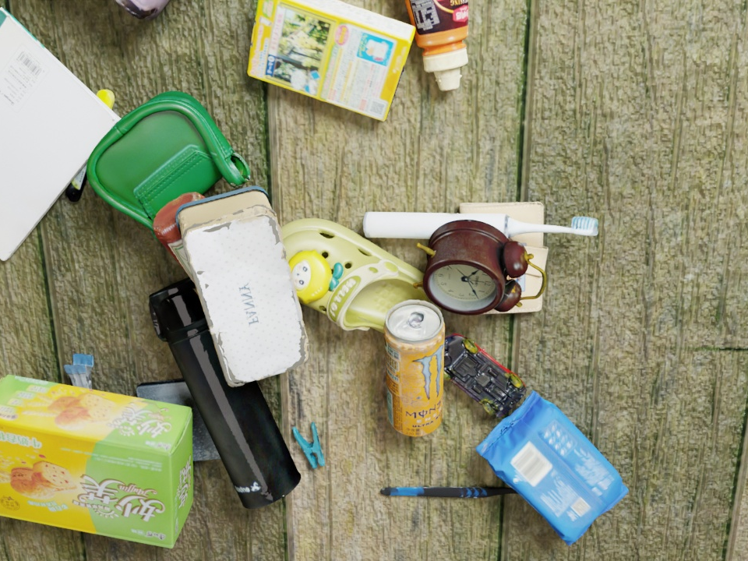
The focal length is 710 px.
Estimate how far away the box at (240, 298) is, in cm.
64.2
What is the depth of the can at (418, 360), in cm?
71.2
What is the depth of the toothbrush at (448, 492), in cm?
80.1
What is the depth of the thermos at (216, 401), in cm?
74.9
